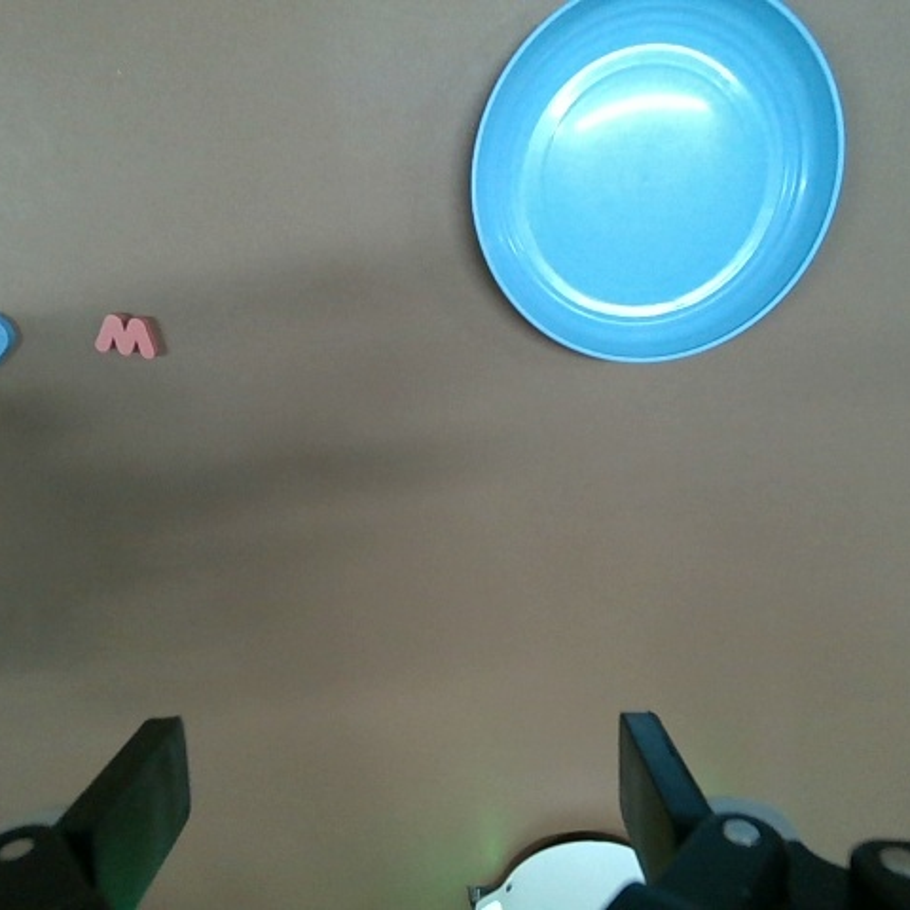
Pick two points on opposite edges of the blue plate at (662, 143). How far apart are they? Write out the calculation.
Actual size ≈ 19.4 cm
Edges: (473, 181), (840, 181)
Size in the image = 840 - 473 = 367 px
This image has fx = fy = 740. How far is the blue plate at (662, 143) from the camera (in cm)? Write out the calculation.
Depth = focal length * actual size / size in the image = 740 * 19.4 / 367 = 39.1 cm
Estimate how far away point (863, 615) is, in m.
0.52
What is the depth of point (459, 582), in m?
0.51
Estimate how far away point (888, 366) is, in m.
0.45
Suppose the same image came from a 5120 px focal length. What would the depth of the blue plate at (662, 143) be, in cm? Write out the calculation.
Depth = focal length * actual size / size in the image = 5120 * 19.4 / 367 = 270.6 cm
